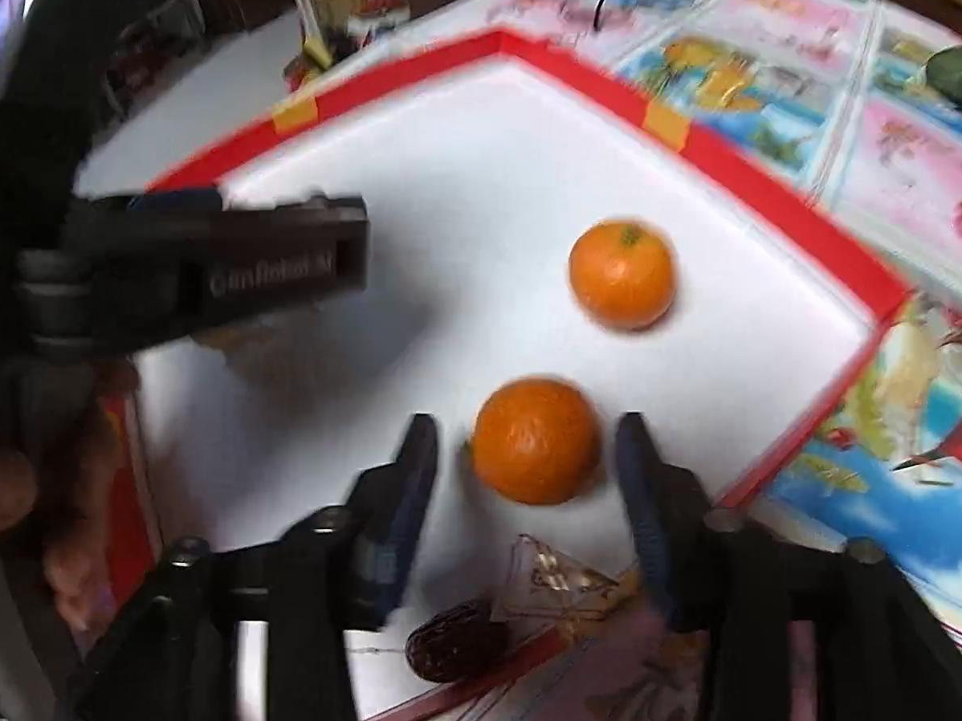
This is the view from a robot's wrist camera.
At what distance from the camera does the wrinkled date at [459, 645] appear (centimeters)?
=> It's about 9.4 cm away.
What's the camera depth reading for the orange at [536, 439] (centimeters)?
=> That's 10.2 cm.
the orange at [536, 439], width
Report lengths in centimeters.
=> roughly 2.9 cm
